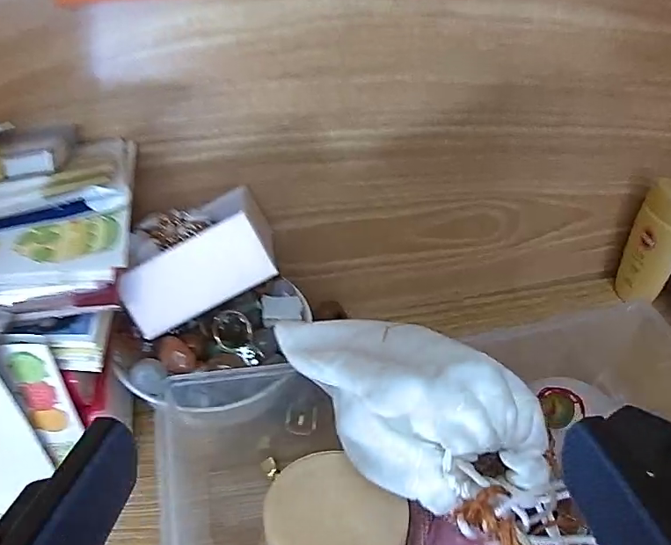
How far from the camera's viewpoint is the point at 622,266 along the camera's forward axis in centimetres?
38.2

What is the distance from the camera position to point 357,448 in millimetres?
176

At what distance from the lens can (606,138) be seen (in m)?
0.330

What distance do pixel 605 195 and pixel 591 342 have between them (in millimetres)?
143

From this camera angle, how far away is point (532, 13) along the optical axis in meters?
0.267

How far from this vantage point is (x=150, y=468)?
26.5cm

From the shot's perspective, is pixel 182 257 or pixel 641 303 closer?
pixel 182 257

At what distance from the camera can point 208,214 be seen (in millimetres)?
280

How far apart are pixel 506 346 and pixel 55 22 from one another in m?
0.271

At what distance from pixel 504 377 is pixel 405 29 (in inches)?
7.42

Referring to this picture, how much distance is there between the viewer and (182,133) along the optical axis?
0.270 meters

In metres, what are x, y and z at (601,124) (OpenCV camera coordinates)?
(0.177, -0.100, 0.322)

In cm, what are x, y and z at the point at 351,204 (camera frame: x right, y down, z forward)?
(0.9, -4.0, 31.8)

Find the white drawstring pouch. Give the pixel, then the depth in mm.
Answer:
(422, 397), 157 mm

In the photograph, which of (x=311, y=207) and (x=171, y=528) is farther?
(x=311, y=207)

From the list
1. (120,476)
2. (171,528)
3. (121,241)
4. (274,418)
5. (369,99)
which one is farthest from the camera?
(369,99)

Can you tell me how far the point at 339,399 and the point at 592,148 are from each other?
0.865ft

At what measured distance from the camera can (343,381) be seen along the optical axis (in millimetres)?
177
